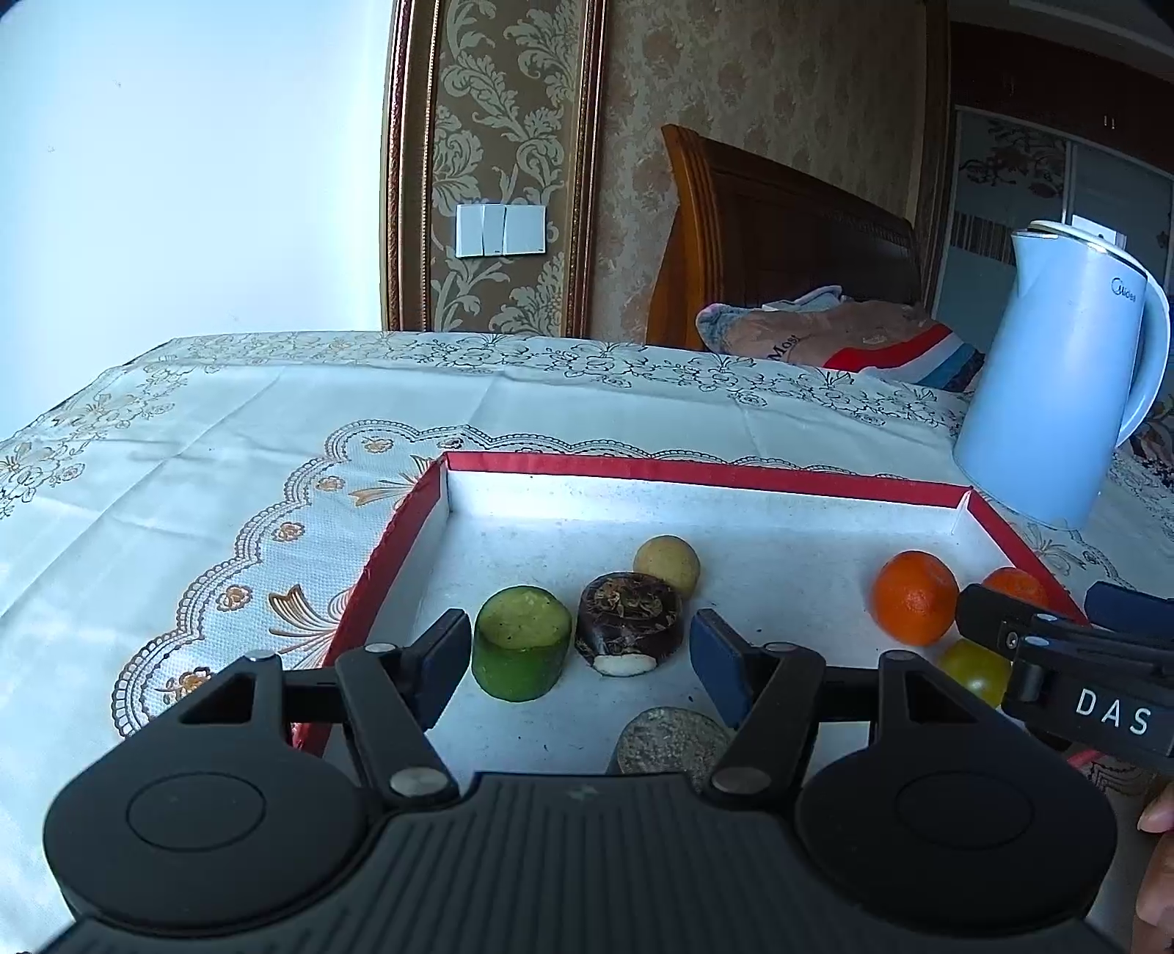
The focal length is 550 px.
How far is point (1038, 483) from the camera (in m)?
0.318
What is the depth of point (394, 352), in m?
0.511
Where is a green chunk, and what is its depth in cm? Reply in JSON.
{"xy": [523, 627], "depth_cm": 17.6}
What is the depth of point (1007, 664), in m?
0.161
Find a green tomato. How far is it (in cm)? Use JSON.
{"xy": [968, 664], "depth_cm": 16.5}
